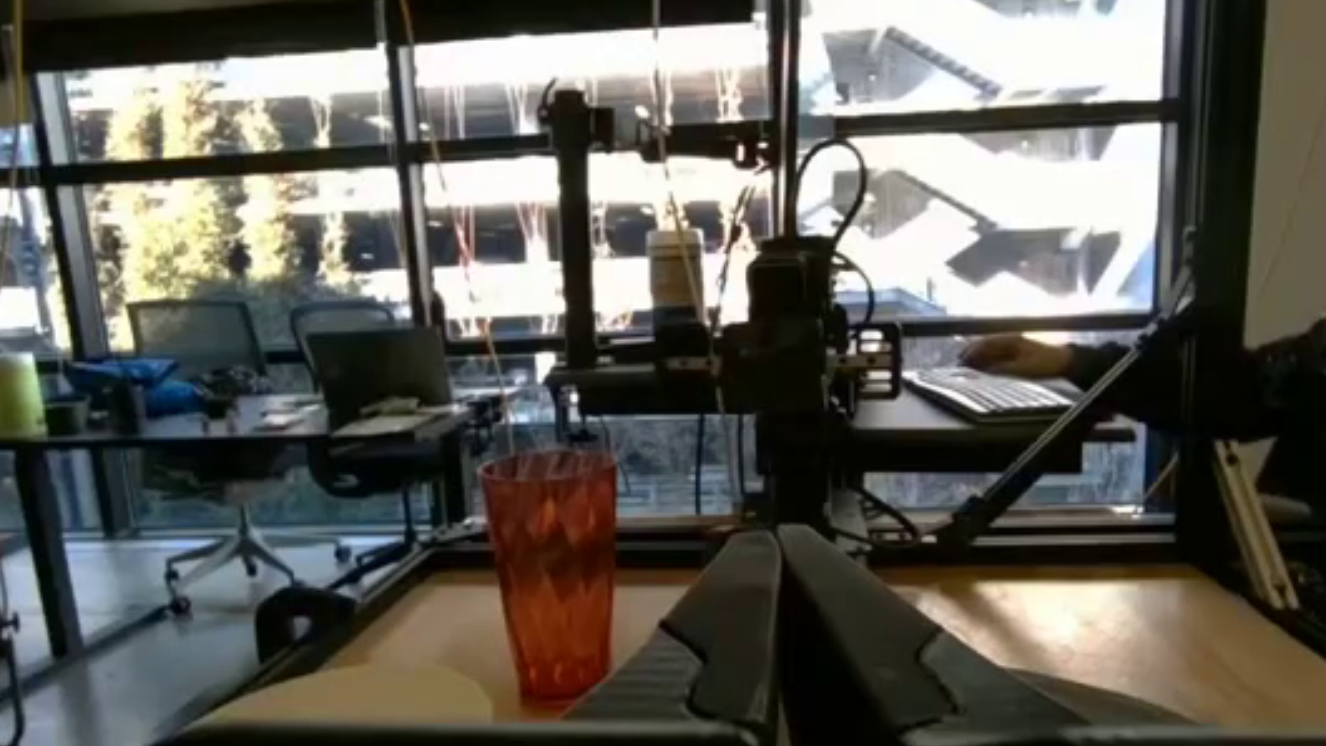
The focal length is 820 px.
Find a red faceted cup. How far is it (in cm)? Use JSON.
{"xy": [548, 488], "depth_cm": 50.1}
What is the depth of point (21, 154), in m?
3.266
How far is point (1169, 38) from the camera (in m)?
2.843
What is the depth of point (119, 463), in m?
3.390
